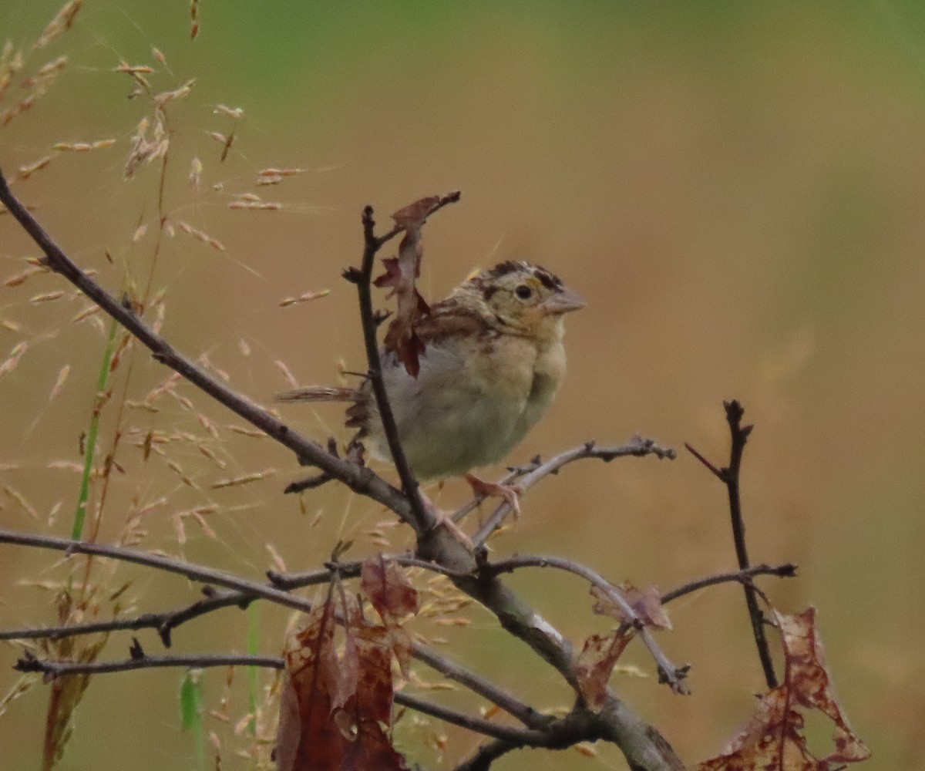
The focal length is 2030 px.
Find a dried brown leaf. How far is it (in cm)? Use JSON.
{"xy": [338, 698], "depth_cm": 60.8}
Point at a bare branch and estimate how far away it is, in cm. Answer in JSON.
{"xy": [280, 664], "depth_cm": 67.0}
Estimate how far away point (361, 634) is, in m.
0.616
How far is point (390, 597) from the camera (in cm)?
61.5
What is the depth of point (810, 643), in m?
0.632
